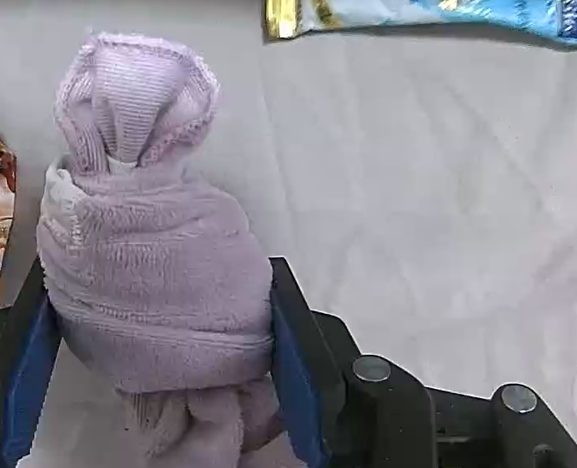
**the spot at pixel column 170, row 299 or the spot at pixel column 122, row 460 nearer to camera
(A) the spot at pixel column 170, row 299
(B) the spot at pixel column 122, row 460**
(A) the spot at pixel column 170, row 299

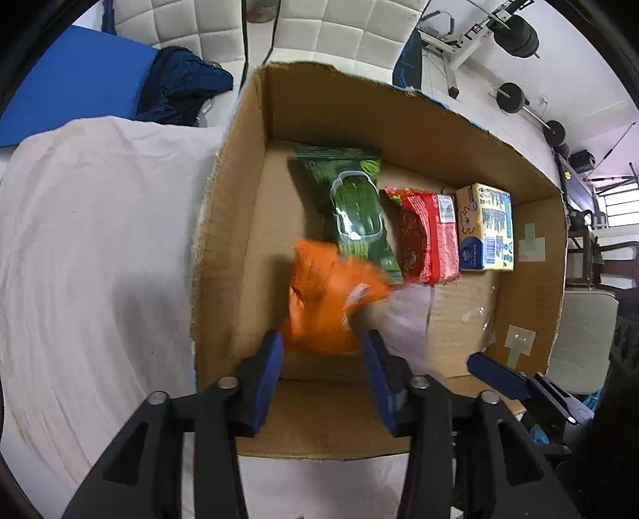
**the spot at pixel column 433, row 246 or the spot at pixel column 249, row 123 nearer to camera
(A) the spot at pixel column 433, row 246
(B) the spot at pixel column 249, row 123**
(B) the spot at pixel column 249, row 123

